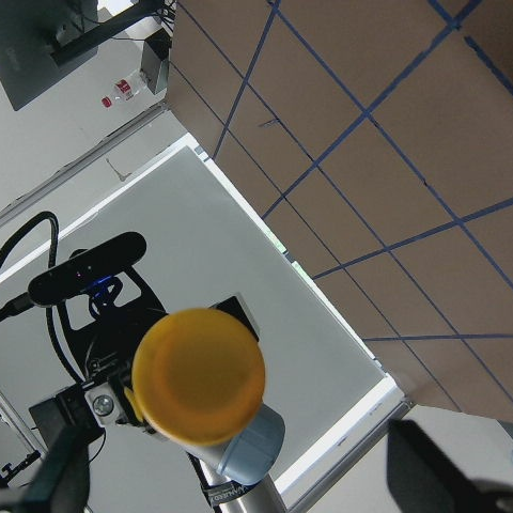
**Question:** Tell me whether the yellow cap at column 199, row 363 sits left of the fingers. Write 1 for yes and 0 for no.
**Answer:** 1

